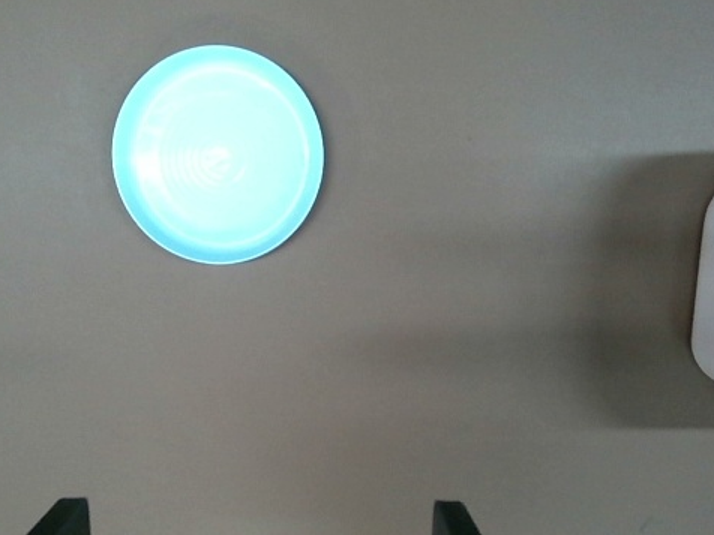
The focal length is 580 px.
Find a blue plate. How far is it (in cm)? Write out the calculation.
Position in the image: (218, 138)
Edges: (218, 45), (218, 263)
Size in the image = 263 - 45 = 218 px
Real size: about 18.5 cm
Distance from the camera = focal length * real size / size in the image = 580 * 18.5 / 218 = 49.2 cm
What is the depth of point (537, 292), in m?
0.54
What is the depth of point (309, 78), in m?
0.51
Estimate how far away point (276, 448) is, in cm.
57.6
